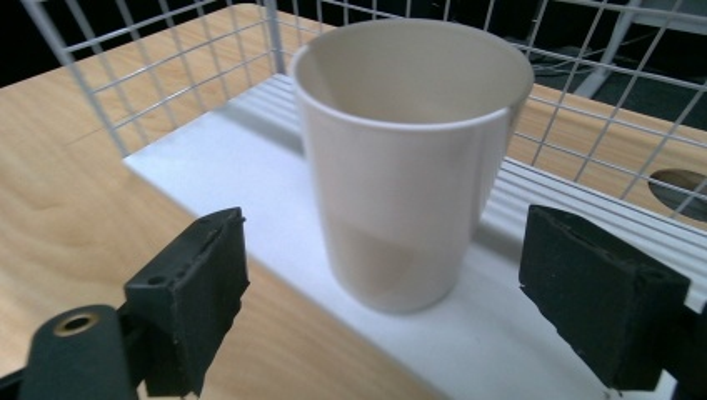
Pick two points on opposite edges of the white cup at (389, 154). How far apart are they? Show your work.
True size ≈ 6.2 cm
Edge pixels: (303, 121), (488, 192)
Size in the image = √((488 − 303)² + (192 − 121)²) = 198 px
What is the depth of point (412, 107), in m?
0.148
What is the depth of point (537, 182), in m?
0.223
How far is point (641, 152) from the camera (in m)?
0.259
